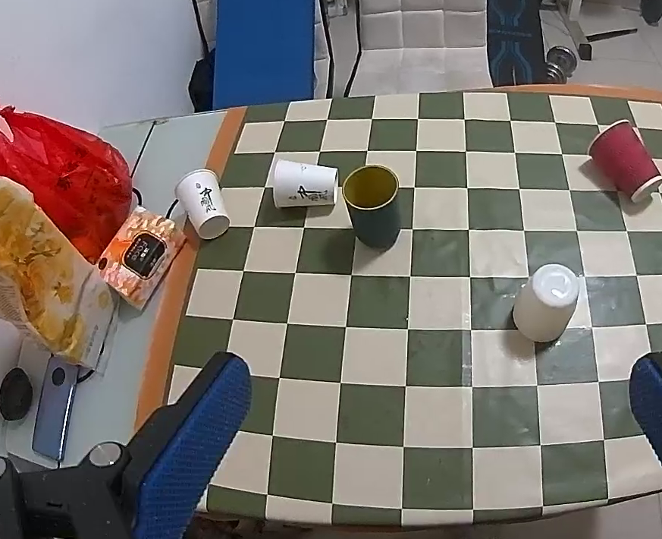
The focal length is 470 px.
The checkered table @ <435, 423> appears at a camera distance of twenty inches.
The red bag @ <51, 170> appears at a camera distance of twenty-four inches.
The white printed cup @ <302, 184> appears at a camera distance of twenty-five inches.
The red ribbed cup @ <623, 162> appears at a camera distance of twenty-two inches.
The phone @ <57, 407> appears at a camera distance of twenty-four inches.
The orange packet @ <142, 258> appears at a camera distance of twenty-five inches.
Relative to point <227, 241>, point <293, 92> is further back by nineteen inches.
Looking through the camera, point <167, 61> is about forty-four inches away.
